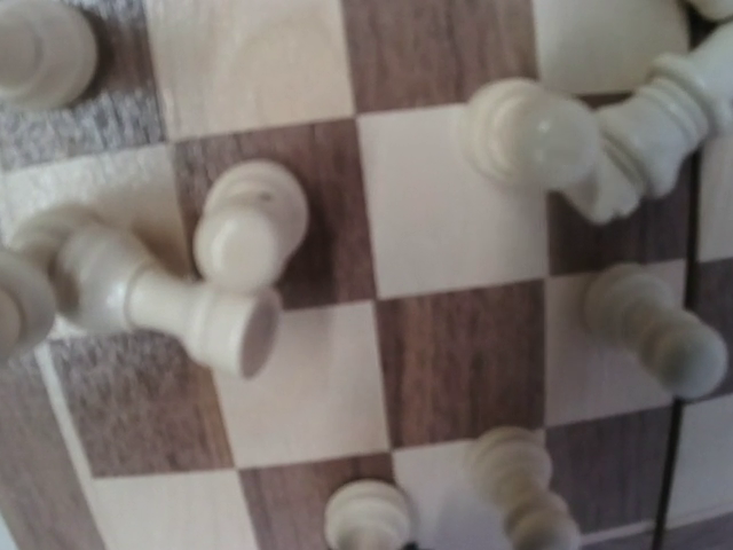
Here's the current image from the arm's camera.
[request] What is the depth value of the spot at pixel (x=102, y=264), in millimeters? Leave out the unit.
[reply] 78
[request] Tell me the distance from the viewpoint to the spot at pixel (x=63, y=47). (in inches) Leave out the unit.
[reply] 2.9
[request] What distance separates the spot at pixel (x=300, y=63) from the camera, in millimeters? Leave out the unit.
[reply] 86
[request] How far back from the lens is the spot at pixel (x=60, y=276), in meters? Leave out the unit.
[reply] 0.078
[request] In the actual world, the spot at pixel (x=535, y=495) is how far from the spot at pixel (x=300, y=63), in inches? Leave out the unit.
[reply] 3.1
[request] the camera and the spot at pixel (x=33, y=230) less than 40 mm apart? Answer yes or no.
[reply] No
